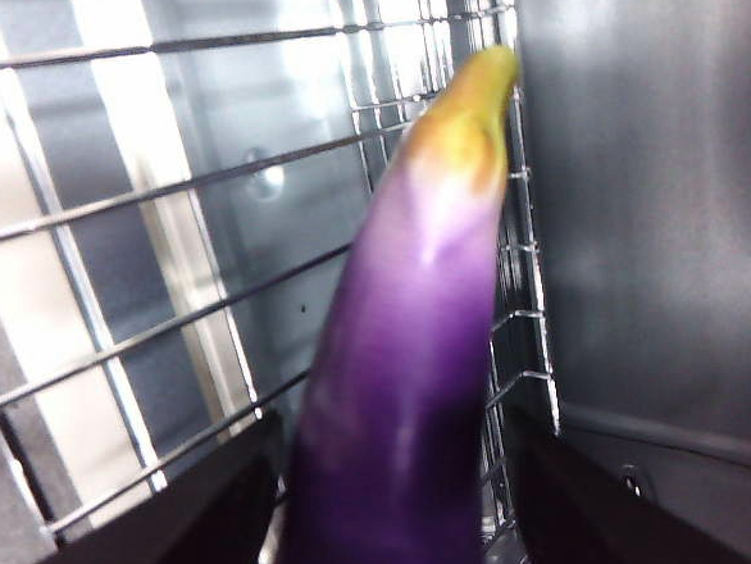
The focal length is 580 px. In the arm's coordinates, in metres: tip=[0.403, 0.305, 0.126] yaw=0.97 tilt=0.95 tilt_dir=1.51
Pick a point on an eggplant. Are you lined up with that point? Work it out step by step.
Eggplant: pixel (408, 368)
Where the gripper would land if lowered vertically: (396, 428)
Offset right in the image ≈ -0.018 m (measured parallel to the ground, though from here the point appears right of the landing spot)
Offset up in the image ≈ 0.014 m
Image right, in the arm's axes = (cos(yaw), sin(yaw)) = (cos(0.97), sin(0.97)) = (0.565, 0.825)
Image up, in the arm's axes = (-sin(yaw), cos(yaw)) = (-0.825, 0.565)
Move = offset right * image right + offset up * image up = -0.018 * (0.565, 0.825) + 0.014 * (-0.825, 0.565) = (-0.022, -0.007) m
Target = tip + move = (0.403, 0.305) + (-0.022, -0.007) = (0.381, 0.298) m
Distance to move = sqrt((-0.022)^2 + (-0.007)^2) = 0.023 m
Lined up (within 0.02 m)? 0.023 >= 0.02, so no
